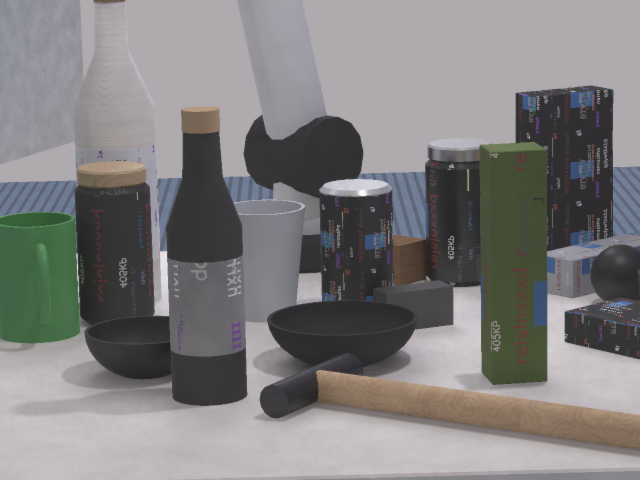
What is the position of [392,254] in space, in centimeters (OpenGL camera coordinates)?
(6.6, -1.3, -201.4)

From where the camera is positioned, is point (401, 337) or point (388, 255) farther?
point (388, 255)

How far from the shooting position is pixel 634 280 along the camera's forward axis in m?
2.02

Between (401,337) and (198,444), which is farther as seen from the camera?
(401,337)

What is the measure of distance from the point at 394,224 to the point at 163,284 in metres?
3.62

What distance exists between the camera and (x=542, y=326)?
1788mm

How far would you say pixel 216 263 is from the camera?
5.674ft

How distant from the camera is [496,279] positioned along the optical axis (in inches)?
69.86

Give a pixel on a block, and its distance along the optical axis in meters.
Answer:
(422, 301), 1.977 meters

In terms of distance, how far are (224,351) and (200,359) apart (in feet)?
0.07

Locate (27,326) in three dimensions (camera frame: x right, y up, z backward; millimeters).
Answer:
(-257, -76, -1959)

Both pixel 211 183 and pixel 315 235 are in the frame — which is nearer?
pixel 211 183

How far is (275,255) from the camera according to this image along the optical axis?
200.0 centimetres

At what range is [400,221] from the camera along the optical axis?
5828mm

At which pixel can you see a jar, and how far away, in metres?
(114, 241), 1.991 metres

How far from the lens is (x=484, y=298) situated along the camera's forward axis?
1.80 metres

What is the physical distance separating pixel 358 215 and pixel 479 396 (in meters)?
0.35

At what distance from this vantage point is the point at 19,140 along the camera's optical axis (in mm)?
6965

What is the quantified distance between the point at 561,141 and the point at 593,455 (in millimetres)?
645
